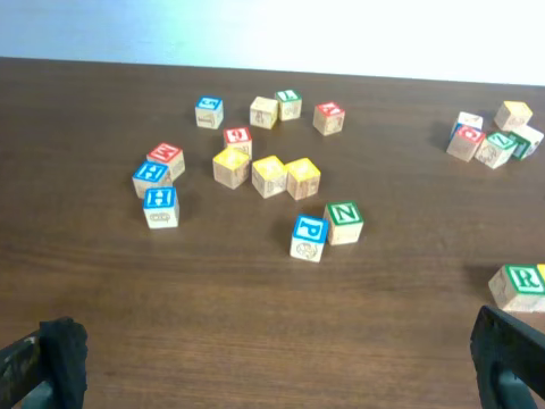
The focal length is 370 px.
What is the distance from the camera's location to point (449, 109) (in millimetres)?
571

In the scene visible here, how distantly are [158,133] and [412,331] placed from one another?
386 mm

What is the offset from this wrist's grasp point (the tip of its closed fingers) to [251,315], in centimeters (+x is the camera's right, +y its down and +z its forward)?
(-1.6, 6.2, 22.5)

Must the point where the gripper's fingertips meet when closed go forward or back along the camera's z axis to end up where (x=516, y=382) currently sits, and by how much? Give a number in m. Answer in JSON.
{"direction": "back", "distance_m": 0.019}

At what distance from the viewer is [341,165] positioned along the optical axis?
1.530ft

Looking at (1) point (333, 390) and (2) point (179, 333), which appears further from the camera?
(2) point (179, 333)

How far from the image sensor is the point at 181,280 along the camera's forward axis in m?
0.341

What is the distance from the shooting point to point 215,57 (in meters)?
0.627

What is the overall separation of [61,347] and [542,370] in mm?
95

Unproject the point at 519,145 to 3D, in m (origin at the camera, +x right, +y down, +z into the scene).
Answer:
(0.321, -0.076, 0.480)

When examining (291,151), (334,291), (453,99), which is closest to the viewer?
(334,291)

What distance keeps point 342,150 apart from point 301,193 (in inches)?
4.33

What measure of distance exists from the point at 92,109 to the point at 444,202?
0.491 metres

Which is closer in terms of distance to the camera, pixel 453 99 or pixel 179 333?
pixel 179 333

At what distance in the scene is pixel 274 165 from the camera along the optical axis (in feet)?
1.355

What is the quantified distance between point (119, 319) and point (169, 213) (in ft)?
0.359

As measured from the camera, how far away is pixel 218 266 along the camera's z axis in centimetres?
35.3

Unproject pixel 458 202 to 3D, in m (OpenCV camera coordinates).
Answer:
(0.214, -0.002, 0.427)

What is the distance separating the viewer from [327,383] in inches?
11.21

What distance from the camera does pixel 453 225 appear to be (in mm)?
403

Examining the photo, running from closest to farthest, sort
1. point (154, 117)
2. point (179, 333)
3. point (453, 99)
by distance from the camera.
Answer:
point (179, 333) → point (154, 117) → point (453, 99)

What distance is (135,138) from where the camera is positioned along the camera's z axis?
487 millimetres

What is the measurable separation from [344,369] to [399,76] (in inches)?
20.38

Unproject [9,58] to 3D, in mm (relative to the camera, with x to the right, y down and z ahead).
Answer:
(-458, -254, 630)

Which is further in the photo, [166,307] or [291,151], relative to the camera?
[291,151]

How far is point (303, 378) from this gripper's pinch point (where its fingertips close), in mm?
218

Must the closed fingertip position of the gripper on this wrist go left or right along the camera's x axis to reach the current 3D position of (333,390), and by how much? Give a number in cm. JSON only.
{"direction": "right", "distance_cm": 4.9}
